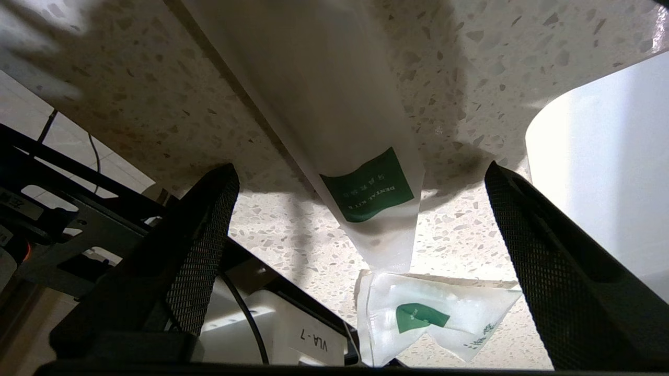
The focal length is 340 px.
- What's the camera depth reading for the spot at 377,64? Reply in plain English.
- The estimated depth of the spot at 377,64 from the camera is 3.7 inches.
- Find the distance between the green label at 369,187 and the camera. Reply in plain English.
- Along the camera's viewing axis, the green label at 369,187 is 4.7 inches out.
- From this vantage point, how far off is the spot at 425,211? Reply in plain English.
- The spot at 425,211 appears at a camera distance of 5.8 inches.
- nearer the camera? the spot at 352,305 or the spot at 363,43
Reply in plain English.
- Weighing the spot at 352,305 against the spot at 363,43 for camera distance, the nearer is the spot at 363,43.
